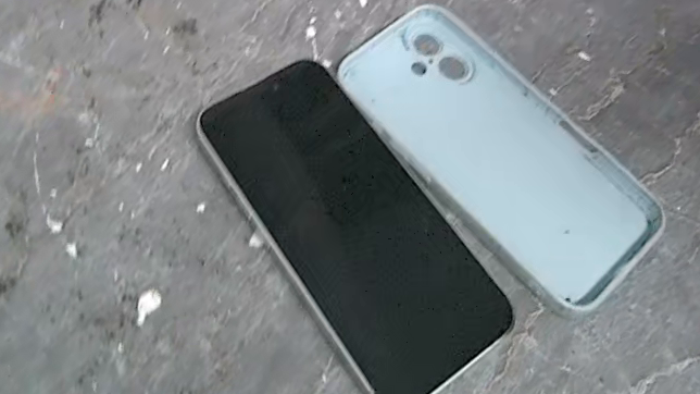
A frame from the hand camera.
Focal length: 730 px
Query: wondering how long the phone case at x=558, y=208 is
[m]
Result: It comes to about 0.154 m.
